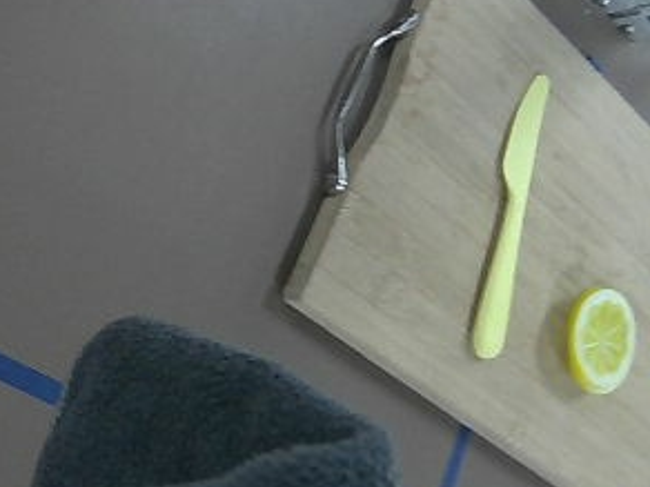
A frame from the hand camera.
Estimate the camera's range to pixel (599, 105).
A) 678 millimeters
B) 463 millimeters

A

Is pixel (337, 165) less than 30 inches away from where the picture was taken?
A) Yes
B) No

A

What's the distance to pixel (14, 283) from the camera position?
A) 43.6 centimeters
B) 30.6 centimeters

A

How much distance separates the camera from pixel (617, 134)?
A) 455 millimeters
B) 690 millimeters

B

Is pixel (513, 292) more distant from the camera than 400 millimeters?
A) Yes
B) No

A

